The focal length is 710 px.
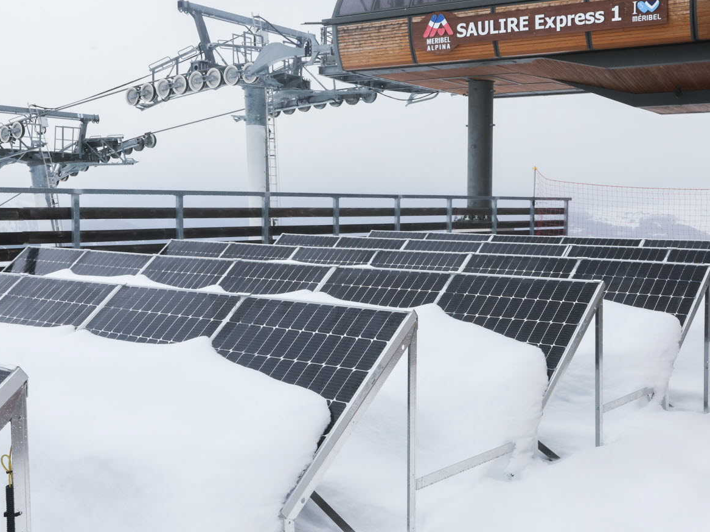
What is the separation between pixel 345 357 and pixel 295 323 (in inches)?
19.6

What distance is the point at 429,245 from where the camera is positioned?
32.5ft

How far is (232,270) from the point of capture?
663cm

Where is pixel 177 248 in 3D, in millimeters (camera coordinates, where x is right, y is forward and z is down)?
(-2442, 9838, -235)

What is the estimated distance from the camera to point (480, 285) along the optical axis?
5200 millimetres

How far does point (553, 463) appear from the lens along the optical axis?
4.52 metres

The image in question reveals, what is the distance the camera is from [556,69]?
57.3ft

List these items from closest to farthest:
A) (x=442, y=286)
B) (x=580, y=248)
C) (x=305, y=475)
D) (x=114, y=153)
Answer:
1. (x=305, y=475)
2. (x=442, y=286)
3. (x=580, y=248)
4. (x=114, y=153)

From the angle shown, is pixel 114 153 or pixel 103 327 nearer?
pixel 103 327

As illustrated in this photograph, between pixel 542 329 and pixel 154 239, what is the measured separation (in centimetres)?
846

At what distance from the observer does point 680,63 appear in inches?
585

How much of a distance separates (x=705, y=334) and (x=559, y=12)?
38.3 feet

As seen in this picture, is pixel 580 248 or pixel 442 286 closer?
pixel 442 286

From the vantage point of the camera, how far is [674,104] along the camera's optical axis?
18.3m

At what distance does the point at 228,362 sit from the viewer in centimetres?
376

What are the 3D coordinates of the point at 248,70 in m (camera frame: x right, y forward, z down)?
(-3.71, 24.78, -6.85)

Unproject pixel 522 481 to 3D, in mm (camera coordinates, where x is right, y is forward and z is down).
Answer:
(1012, 4237, 1303)

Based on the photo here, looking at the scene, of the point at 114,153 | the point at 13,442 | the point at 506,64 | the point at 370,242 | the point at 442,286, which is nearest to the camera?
the point at 13,442

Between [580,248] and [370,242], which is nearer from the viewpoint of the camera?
[580,248]

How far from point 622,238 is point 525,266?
6.02 m

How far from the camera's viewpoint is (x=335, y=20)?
1857 centimetres

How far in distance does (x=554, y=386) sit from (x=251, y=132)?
79.6ft

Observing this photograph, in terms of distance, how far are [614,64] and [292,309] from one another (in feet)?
45.5
